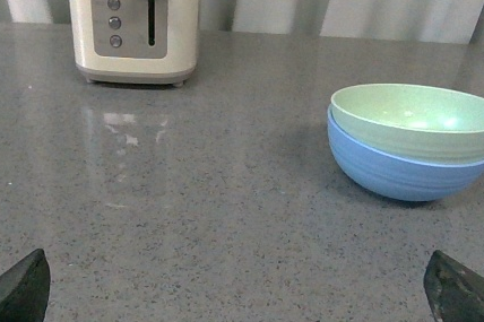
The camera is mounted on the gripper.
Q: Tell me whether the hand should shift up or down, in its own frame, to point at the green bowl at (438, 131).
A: It's down in the gripper's frame.
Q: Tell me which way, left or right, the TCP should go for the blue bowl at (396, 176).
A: Right, I think.
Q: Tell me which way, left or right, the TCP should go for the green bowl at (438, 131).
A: Right, I think.
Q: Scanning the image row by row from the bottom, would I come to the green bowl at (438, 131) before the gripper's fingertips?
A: No.
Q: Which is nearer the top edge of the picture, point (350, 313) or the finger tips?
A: The finger tips are nearer the top of the picture than point (350, 313).
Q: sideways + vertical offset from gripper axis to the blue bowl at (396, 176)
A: Go 148 millimetres right and 105 millimetres down.
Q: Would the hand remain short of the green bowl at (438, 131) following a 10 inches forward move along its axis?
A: no
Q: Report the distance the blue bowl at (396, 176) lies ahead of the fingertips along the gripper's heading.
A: It's 217 millimetres.
